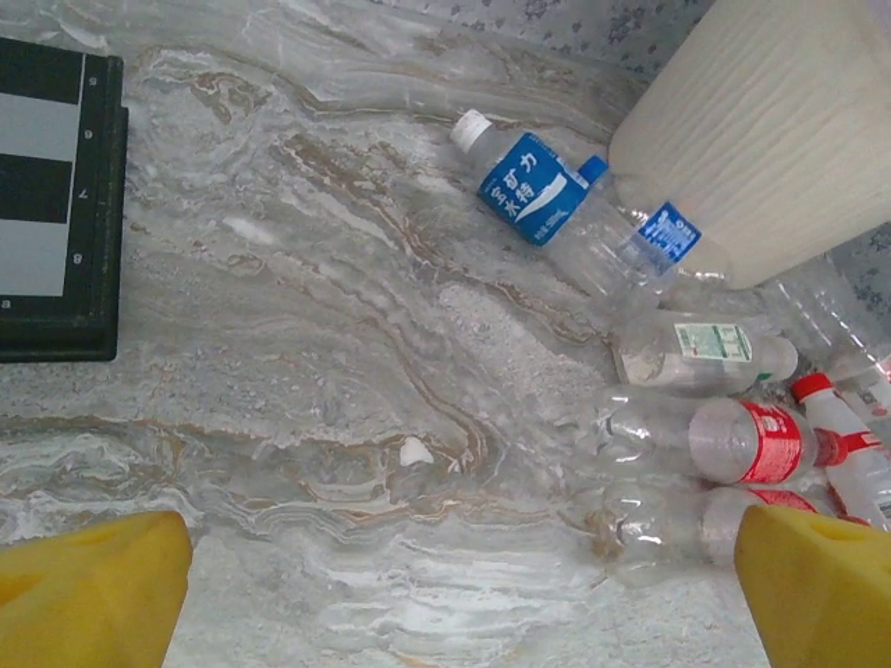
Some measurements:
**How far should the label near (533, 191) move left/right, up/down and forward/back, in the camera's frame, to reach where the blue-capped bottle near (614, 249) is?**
Right: 2.8 in / down: 1.5 in / forward: 1.4 in

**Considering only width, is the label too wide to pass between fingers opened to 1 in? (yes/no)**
Yes

